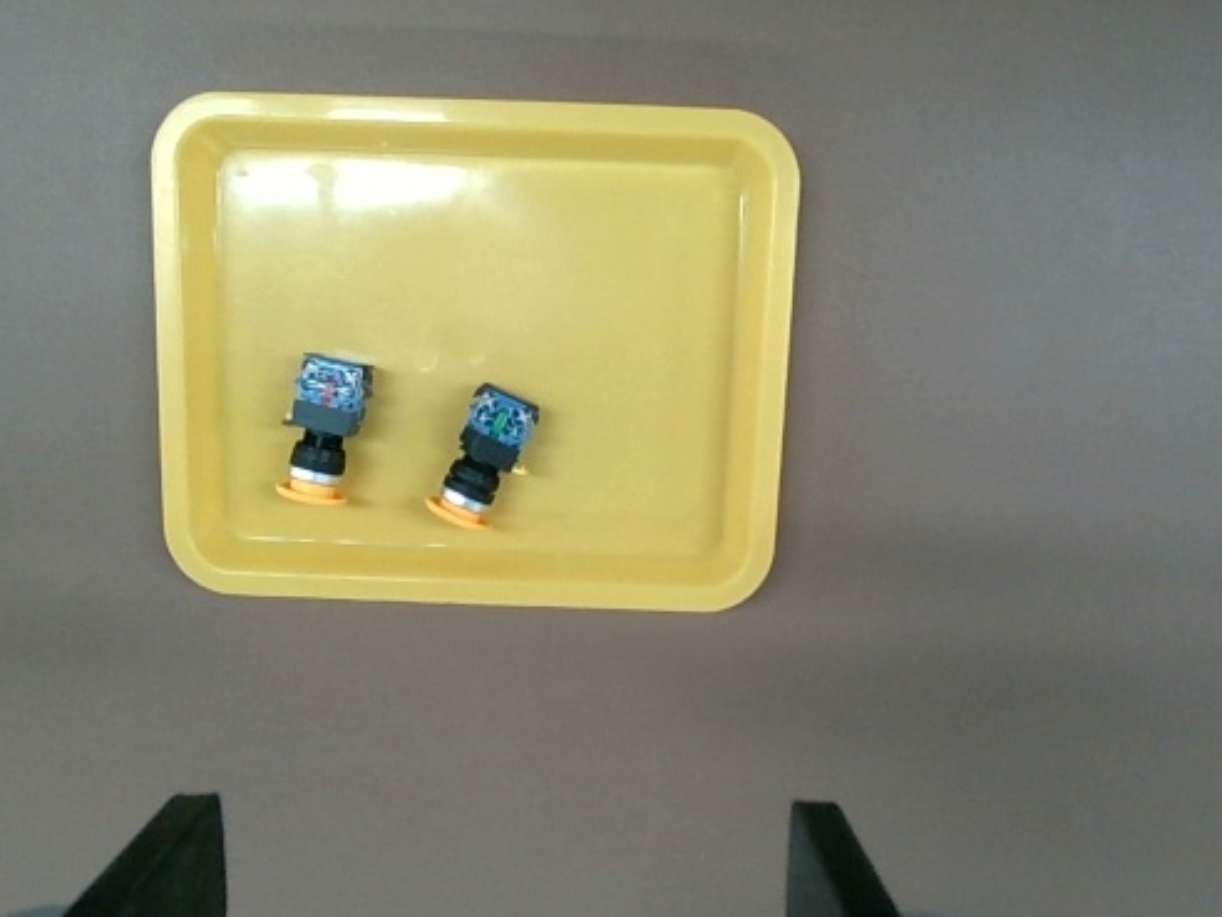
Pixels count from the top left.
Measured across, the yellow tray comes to 33.6 centimetres.
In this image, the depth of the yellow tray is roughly 52.5 centimetres.
